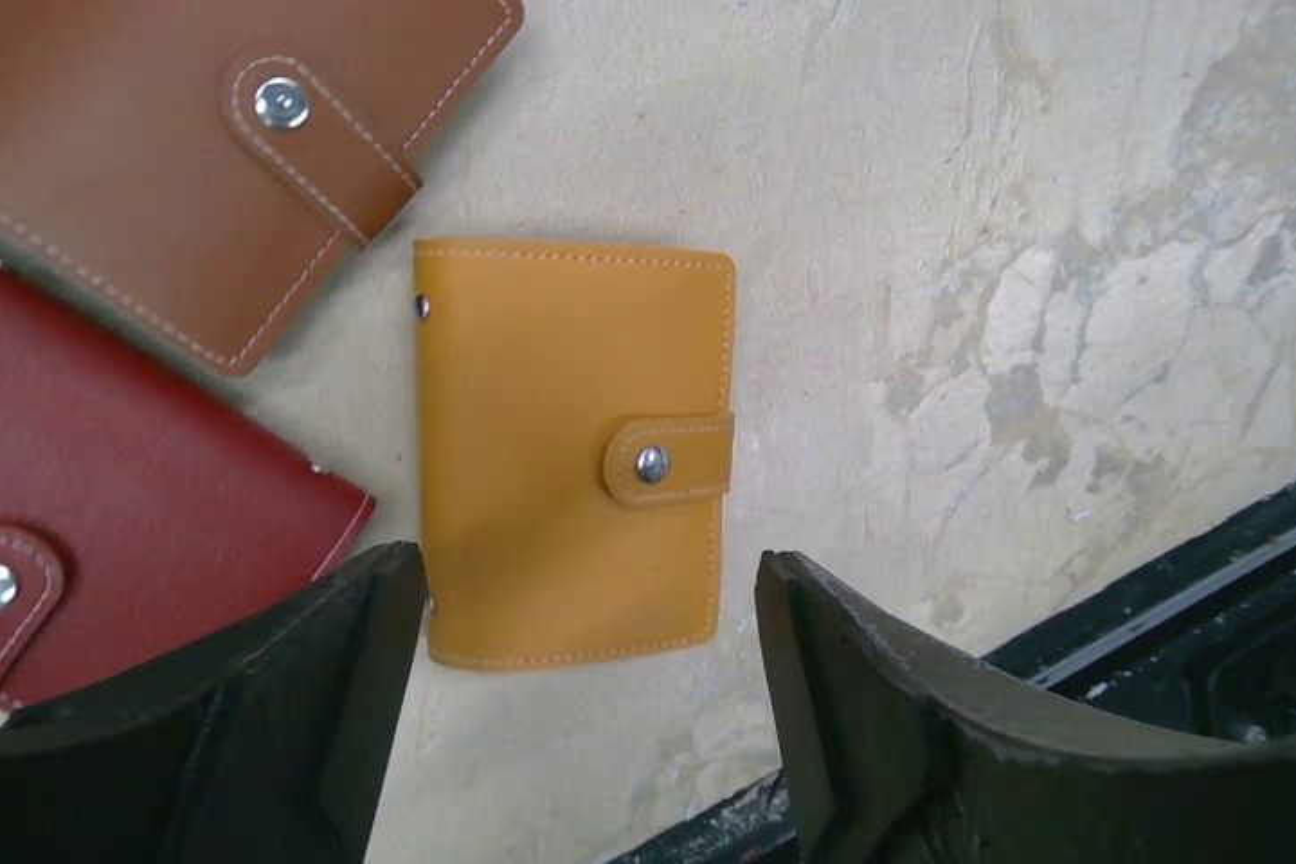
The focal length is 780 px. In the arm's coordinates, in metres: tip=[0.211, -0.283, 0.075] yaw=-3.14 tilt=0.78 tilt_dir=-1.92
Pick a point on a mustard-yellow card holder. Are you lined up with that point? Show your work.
Mustard-yellow card holder: at (566, 450)
Where the gripper would land if lowered straight down: (539, 516)
Error right in the image ≈ 0.006 m
Error up in the image ≈ 0.015 m
Image right, in the arm's axes = (cos(yaw), sin(yaw)) = (cos(-3.14), sin(-3.14)) = (-1.000, -0.002)
Image up, in the arm's axes = (-sin(yaw), cos(yaw)) = (0.002, -1.000)
Move = error right × image right + error up × image up = 0.006 × (-1.000, -0.002) + 0.015 × (0.002, -1.000) = (-0.006, -0.015) m
Goal = tip + move = (0.211, -0.283) + (-0.006, -0.015) = (0.205, -0.298) m
Length of the move = √((-0.006)² + (-0.015)²) = 0.016 m
Lined up (within 0.02 m)? 0.016 < 0.02, so yes
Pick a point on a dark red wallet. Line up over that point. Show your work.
Dark red wallet: at (51, 450)
Where the gripper would land if lowered straight down: (539, 516)
Error right in the image ≈ -0.100 m
Error up in the image ≈ 0.019 m
Image right, in the arm's axes = (cos(yaw), sin(yaw)) = (cos(-3.14), sin(-3.14)) = (-1.000, -0.002)
Image up, in the arm's axes = (-sin(yaw), cos(yaw)) = (0.002, -1.000)
Move = error right × image right + error up × image up = -0.100 × (-1.000, -0.002) + 0.019 × (0.002, -1.000) = (0.100, -0.019) m
Goal = tip + move = (0.211, -0.283) + (0.100, -0.019) = (0.311, -0.302) m
Length of the move = √(0.100² + (-0.019)²) = 0.102 m
Lined up before moving (within 0.02 m)? 0.102 ≥ 0.02, so no
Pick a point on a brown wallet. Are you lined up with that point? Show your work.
Brown wallet: at (197, 143)
Where the gripper would land if lowered straight down: (539, 516)
Error right in the image ≈ -0.070 m
Error up in the image ≈ 0.080 m
Image right, in the arm's axes = (cos(yaw), sin(yaw)) = (cos(-3.14), sin(-3.14)) = (-1.000, -0.002)
Image up, in the arm's axes = (-sin(yaw), cos(yaw)) = (0.002, -1.000)
Move = error right × image right + error up × image up = -0.070 × (-1.000, -0.002) + 0.080 × (0.002, -1.000) = (0.070, -0.080) m
Goal = tip + move = (0.211, -0.283) + (0.070, -0.080) = (0.281, -0.363) m
Length of the move = √(0.070² + (-0.080)²) = 0.106 m
Lined up (within 0.02 m)? 0.106 ≥ 0.02, so no
